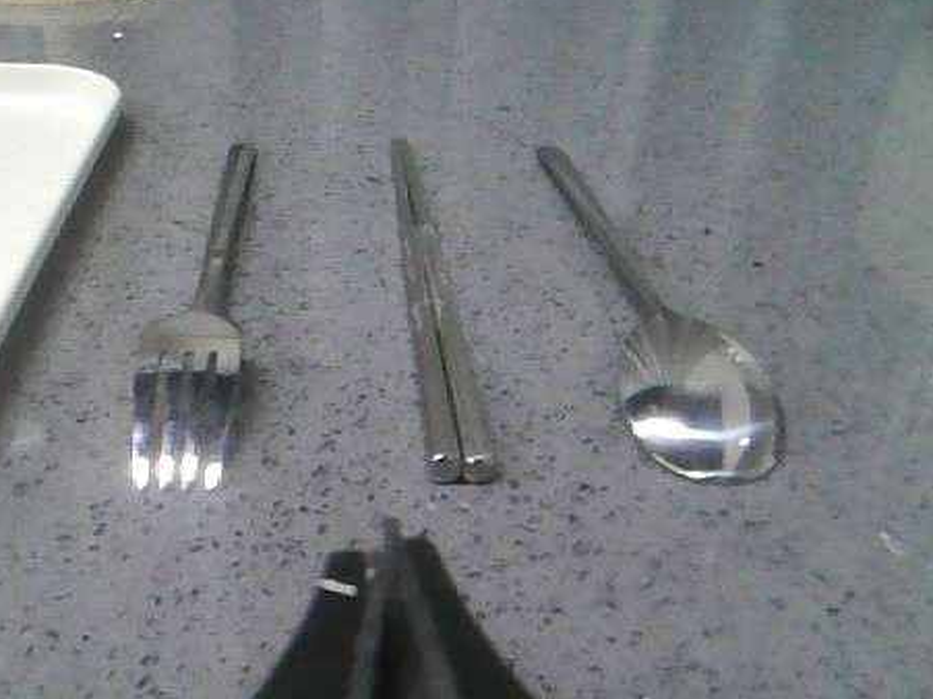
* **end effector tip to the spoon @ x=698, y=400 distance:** 15.1 cm
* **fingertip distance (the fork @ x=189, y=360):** 12.6 cm
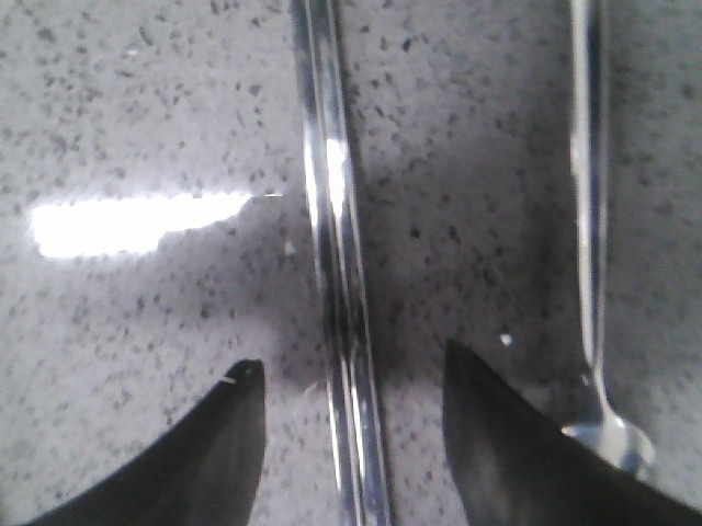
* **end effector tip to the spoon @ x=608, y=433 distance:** 7.3 cm
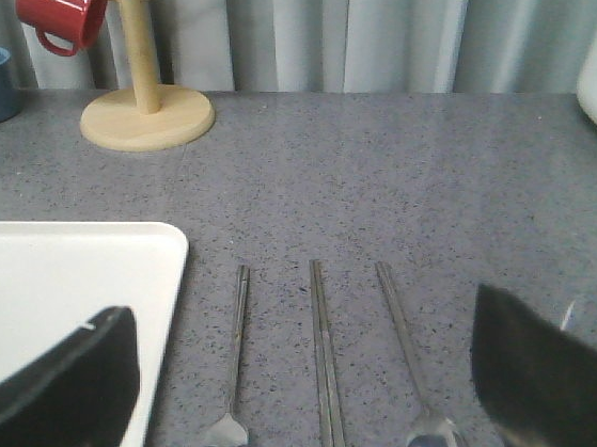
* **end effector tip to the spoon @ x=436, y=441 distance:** 23.3 cm
